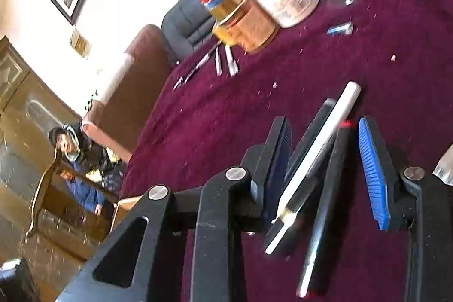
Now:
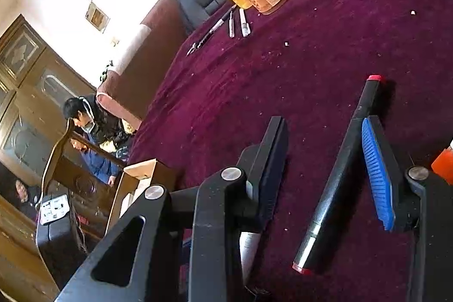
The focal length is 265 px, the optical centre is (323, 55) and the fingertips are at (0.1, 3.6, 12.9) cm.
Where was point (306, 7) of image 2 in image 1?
[292, 49]
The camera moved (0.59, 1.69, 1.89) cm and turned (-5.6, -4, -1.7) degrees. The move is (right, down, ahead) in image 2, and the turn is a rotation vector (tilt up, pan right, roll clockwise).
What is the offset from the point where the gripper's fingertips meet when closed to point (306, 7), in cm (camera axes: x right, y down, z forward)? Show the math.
Same point in image 1: (292, 49)
Lens distortion: small
Corrected for the turn = (292, 49) rotated by (5.6, 4, 1.7) degrees = (311, 22)
Parallax in y = 22 - 7 = 15 px
Pixels from centre = 22 - 55 = -33 px
Depth = (focal length * move down - pixels from centre * move ahead) / parallax = (265 * 1.69 - (-33) * 1.89) / 15 = (447.85 - (-62.37)) / 15 = 510.22 / 15 = 34.0 cm
Right of the camera = (x - centre x) * depth / focal length = (306 - 323) * 34.0 / 265 = -2.2 cm
Down from the camera = (y - centre y) * depth / focal length = (7 - 55) * 34.0 / 265 = -6.2 cm
Offset = (right, down, depth) - fingertips = (-2.2, -6.2, 34.0) - (0.1, 3.6, 12.9) = (-2.3, -9.8, 21.1) cm
Would the fingertips close on that exact spot? no
